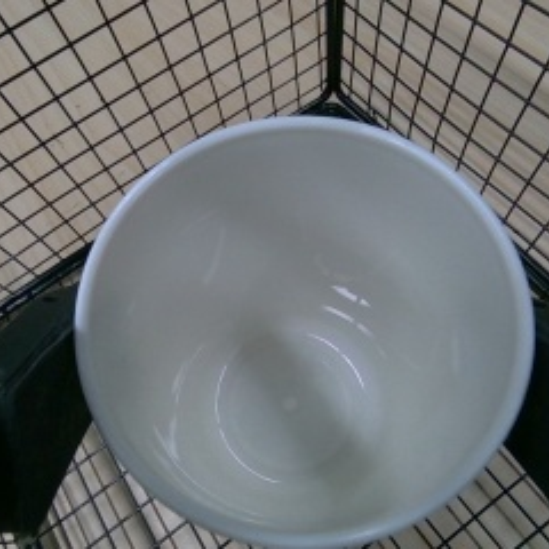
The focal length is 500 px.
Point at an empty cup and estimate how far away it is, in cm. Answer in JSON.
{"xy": [300, 332], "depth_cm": 11.3}
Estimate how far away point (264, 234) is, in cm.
9.5
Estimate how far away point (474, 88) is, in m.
0.228
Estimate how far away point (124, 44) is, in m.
0.280
